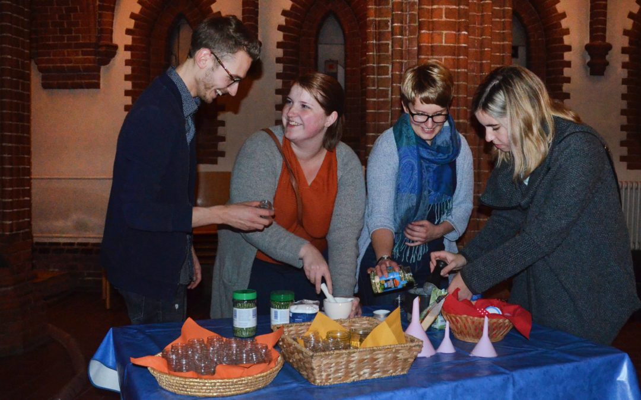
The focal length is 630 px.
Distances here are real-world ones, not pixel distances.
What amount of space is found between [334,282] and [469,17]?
2.31 meters

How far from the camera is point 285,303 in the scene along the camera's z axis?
2.12 metres

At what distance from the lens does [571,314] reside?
7.27ft

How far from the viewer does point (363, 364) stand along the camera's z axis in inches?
66.1

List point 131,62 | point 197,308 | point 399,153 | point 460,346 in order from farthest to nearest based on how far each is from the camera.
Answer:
point 131,62, point 197,308, point 399,153, point 460,346

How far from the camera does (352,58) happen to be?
26.8 ft

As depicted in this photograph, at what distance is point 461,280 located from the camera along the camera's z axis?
2.29 metres

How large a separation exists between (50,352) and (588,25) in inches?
284

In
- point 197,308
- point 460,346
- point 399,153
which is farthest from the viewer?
point 197,308

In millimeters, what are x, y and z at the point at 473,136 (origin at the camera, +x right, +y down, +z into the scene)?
(1022, -423, 4188)

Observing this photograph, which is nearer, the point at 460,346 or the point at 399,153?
the point at 460,346

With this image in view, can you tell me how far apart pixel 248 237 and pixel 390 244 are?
0.64 m

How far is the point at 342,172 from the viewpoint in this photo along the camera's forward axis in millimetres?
2814

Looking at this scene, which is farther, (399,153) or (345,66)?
(345,66)

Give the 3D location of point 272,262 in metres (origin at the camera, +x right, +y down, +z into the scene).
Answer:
(-0.21, 0.27, 2.76)

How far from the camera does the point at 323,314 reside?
6.25 feet

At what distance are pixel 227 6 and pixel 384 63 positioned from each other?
417 cm

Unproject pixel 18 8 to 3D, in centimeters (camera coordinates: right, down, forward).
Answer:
(-236, -150, 491)

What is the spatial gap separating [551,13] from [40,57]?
20.9 ft

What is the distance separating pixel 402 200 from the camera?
9.67 feet

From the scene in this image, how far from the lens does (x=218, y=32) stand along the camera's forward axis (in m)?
2.31

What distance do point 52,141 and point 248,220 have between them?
6.42m
